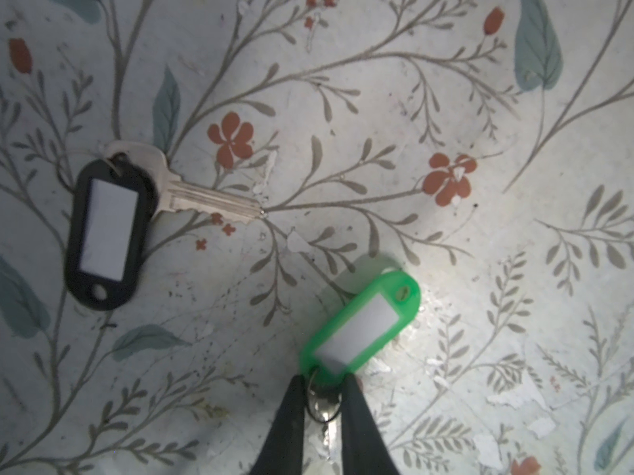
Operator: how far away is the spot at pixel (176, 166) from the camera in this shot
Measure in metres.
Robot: 0.091 metres.
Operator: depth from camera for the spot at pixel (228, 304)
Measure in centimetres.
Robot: 9.7 centimetres.
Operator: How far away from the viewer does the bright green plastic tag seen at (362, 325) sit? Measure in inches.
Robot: 3.6 inches.
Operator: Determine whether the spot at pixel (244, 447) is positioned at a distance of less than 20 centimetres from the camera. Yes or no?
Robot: Yes.
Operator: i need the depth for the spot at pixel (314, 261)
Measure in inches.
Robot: 3.8 inches.
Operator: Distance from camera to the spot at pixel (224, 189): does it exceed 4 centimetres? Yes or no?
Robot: Yes.
